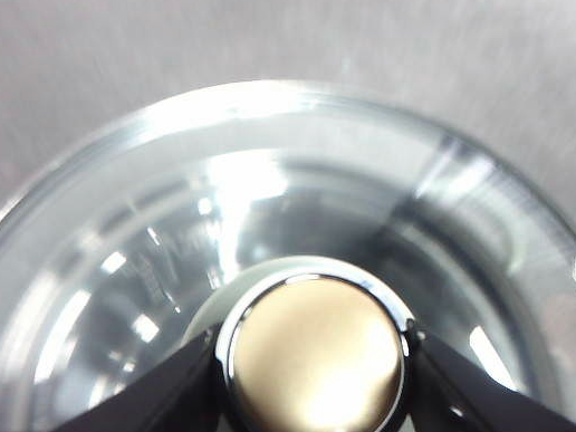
Judging by eye, the spot at pixel column 131, row 214 is eight inches from the camera.
The spot at pixel column 284, row 13 lies at roughly twenty-two inches from the camera.
Looking through the camera, the lid near column 117, row 279 is about eight inches away.
The depth at the spot at pixel column 555, row 101 is twenty inches.
